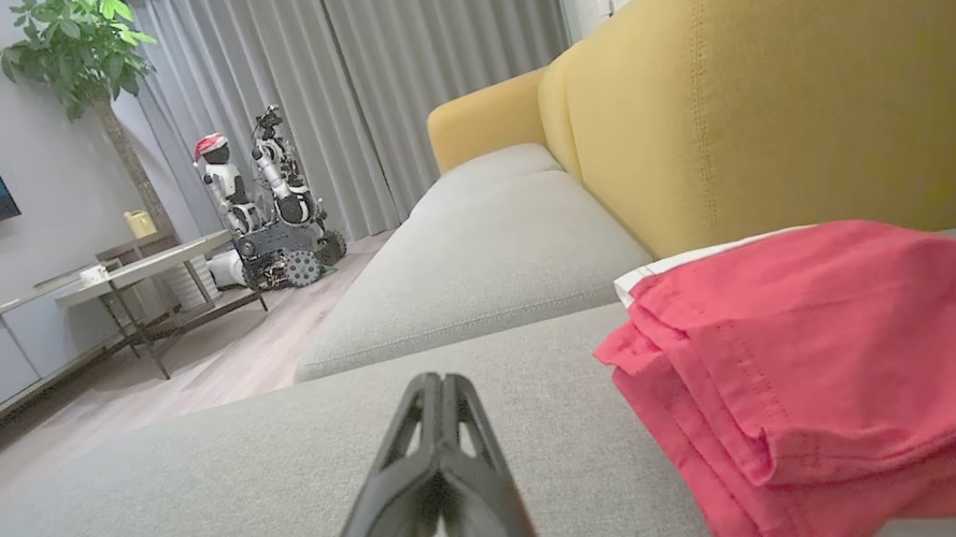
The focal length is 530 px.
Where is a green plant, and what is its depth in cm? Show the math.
Pixel: (77, 57)
Opposite edges: (4, 72), (133, 29)
Size in the image = sqrt((133 - 4)^2 + (72 - 29)^2) = 136 px
Physical size: about 71.9 cm
Depth = focal length * physical size / size in the image = 530 * 71.9 / 136 = 280.2 cm
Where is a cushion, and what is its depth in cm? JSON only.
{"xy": [503, 258], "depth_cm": 86.2}
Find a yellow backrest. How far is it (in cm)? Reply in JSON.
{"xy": [771, 95], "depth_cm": 53.6}
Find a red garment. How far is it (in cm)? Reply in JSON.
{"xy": [867, 385], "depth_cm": 19.8}
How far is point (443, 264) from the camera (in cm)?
93.7
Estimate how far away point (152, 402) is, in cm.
200.5
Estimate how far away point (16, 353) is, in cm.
213.9
